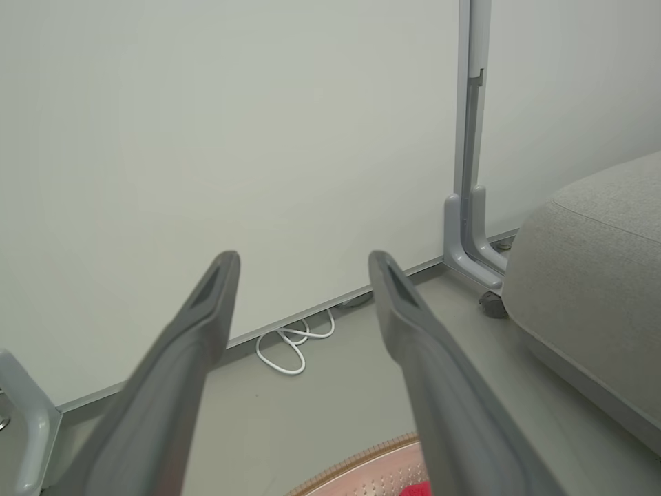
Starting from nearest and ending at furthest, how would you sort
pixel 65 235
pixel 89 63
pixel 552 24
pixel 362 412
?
1. pixel 89 63
2. pixel 65 235
3. pixel 362 412
4. pixel 552 24

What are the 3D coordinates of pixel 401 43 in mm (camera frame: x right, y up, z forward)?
(129, 370, 592)

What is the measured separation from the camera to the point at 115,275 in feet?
1.831

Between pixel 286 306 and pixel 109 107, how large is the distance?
1.606 feet

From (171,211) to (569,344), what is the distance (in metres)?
0.660

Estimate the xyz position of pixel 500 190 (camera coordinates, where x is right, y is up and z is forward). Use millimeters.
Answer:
(432, 147, 860)

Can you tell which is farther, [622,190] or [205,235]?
[205,235]

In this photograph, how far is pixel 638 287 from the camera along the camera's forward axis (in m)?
0.402

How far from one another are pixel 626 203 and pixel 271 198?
0.531m

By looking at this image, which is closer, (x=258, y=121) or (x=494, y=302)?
(x=258, y=121)

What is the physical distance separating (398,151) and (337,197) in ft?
0.519

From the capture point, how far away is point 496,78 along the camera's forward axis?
0.709 metres

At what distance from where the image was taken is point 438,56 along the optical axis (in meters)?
0.633

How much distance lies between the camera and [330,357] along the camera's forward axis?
74.2cm

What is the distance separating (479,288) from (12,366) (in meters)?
0.994

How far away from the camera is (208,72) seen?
19.28 inches

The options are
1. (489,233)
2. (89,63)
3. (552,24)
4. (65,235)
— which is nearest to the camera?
(89,63)

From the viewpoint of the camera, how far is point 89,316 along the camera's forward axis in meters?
0.570

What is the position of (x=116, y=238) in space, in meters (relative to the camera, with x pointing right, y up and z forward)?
(-0.356, 0.015, 0.534)

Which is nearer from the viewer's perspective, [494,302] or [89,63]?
[89,63]

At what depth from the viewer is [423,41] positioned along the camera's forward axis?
0.609 metres

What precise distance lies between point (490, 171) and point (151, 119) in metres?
0.738

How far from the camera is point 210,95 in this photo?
1.653 ft
